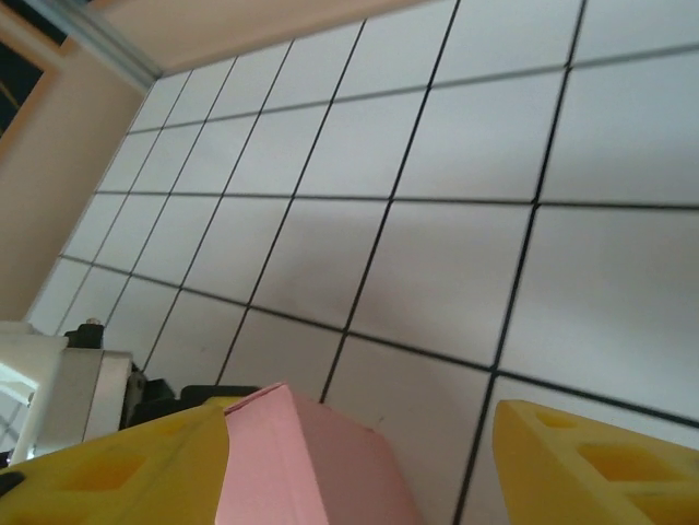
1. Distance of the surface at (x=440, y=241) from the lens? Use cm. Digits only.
27.5
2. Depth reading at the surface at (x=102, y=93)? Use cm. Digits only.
67.1
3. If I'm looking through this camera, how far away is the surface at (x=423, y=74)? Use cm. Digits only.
34.5
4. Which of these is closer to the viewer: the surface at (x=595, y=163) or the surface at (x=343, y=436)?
surface at (x=343, y=436)
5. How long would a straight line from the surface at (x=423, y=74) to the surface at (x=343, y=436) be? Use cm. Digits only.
28.3
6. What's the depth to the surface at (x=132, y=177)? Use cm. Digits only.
56.5
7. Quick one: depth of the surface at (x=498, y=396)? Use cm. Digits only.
22.0
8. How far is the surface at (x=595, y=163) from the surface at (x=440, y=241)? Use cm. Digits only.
9.7
